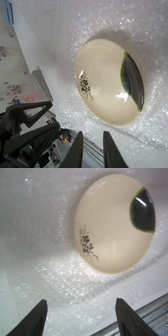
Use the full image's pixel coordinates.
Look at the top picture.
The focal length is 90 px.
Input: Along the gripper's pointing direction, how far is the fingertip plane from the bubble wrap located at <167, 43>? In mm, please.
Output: 51 mm
